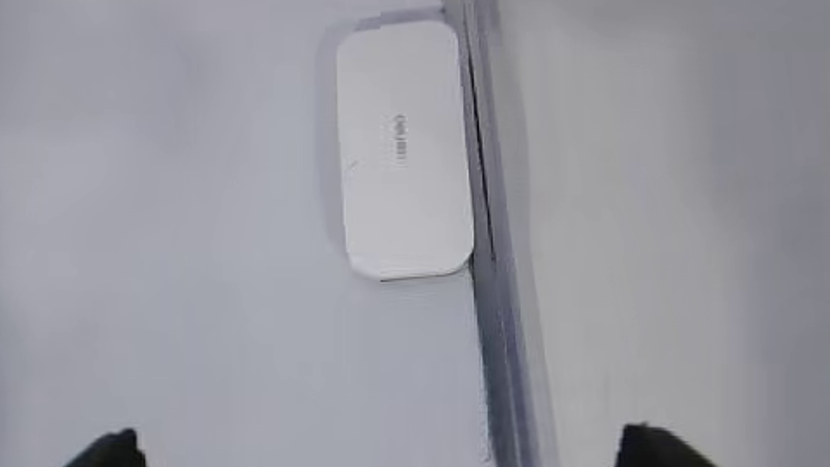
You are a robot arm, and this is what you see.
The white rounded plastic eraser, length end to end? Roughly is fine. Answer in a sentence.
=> I'd say 5 inches.
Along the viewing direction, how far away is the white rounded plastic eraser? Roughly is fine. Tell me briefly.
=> 16 inches or so.
